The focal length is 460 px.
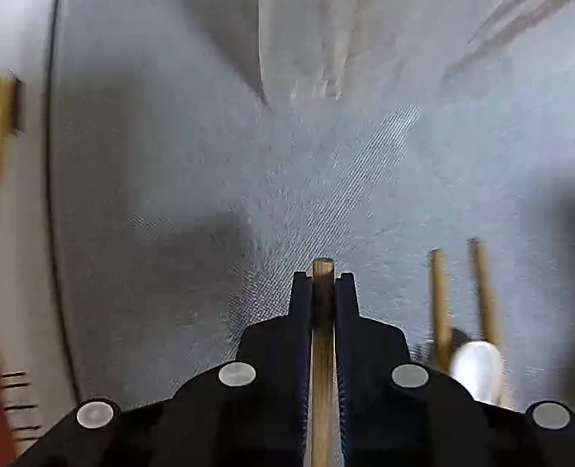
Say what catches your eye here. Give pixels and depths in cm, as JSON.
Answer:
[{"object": "wooden chopstick", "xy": [321, 430], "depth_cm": 14.7}, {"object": "white spoon", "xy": [476, 367], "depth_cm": 17.5}, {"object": "grey cloth mat", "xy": [175, 134], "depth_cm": 21.0}]

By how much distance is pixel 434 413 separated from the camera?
69mm

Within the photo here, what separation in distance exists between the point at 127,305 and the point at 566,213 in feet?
0.74

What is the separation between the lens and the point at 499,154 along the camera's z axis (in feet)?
0.72

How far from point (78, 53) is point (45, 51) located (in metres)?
0.02

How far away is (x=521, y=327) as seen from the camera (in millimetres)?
202

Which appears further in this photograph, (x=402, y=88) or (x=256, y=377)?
(x=402, y=88)

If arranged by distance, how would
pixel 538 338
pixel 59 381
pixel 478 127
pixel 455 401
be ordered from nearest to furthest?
pixel 455 401 → pixel 59 381 → pixel 538 338 → pixel 478 127

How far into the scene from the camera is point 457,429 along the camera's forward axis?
0.213 feet

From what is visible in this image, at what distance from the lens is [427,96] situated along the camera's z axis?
0.734ft

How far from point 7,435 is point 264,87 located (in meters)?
0.21

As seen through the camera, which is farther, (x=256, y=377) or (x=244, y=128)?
(x=244, y=128)

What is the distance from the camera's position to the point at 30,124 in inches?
7.82

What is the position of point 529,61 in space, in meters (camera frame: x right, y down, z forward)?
(0.144, -0.100, 0.231)

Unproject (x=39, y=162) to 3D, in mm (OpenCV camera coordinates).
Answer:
(-121, -31, 197)

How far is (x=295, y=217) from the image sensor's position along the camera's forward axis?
20.7 centimetres

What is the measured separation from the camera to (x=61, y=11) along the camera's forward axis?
217mm

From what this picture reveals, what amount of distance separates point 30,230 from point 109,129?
6.3 centimetres
